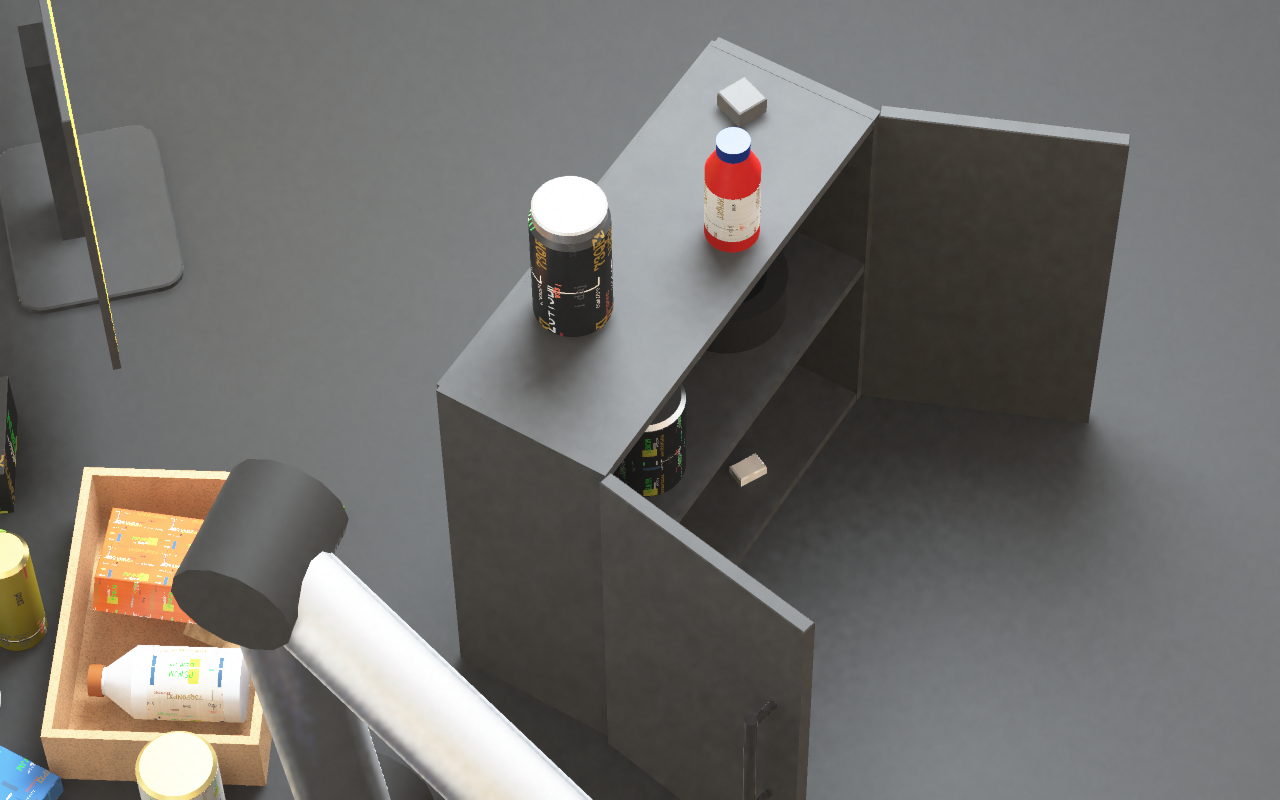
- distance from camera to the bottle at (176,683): 3.50 m
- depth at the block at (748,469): 3.68 m
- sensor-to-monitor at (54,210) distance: 3.90 m
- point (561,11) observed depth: 4.06 m
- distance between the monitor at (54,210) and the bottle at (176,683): 0.63 m
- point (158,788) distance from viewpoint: 3.38 m
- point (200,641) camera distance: 3.60 m
